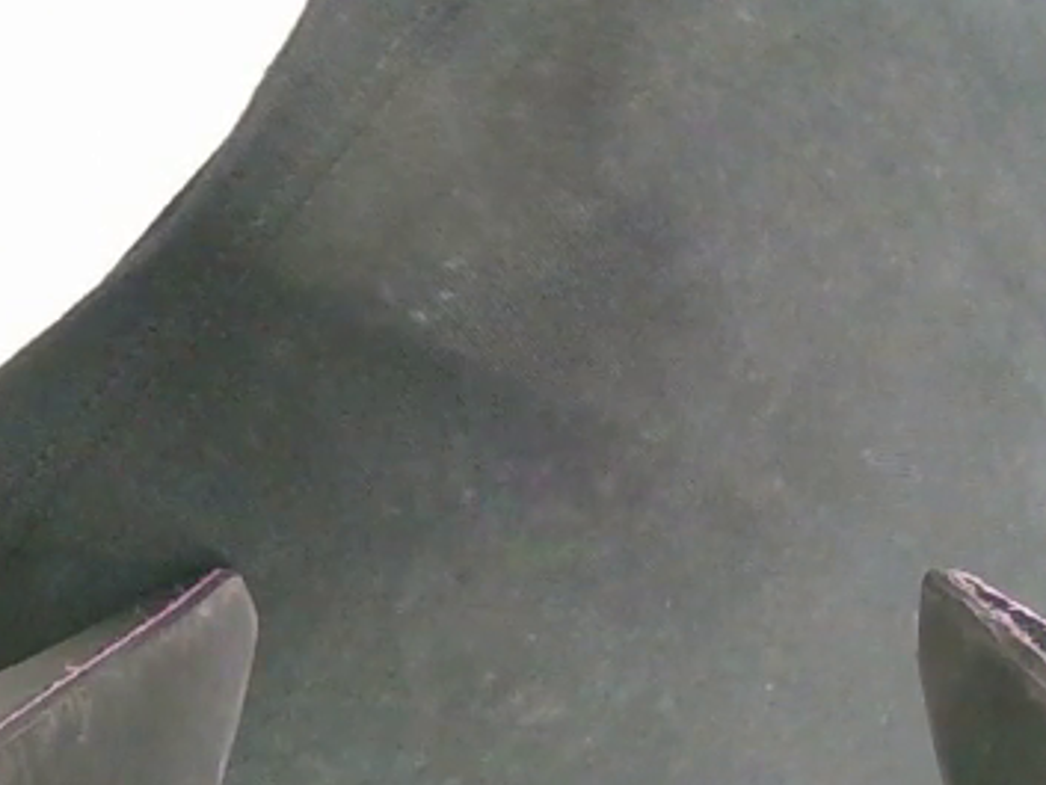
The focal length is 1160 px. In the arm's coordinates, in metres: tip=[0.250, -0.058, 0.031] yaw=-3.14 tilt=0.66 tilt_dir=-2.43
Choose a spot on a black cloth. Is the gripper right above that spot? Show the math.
Black cloth: at (848, 140)
Going straight down, the gripper lands at: (511, 525)
Offset right in the picture ≈ 0.060 m
Offset up in the picture ≈ 0.048 m
Picture right, in the arm's axes = (cos(yaw), sin(yaw)) = (cos(-3.14), sin(-3.14)) = (-1.000, -0.002)
Picture up, in the arm's axes = (-sin(yaw), cos(yaw)) = (0.002, -1.000)
Move = offset right × picture right + offset up × picture up = 0.060 × (-1.000, -0.002) + 0.048 × (0.002, -1.000) = (-0.060, -0.048) m
New position = tip + move = (0.250, -0.058) + (-0.060, -0.048) = (0.190, -0.106) m
Length of the move = √((-0.060)² + (-0.048)²) = 0.077 m
Lined up (within 0.02 m)? 0.077 ≥ 0.02, so no
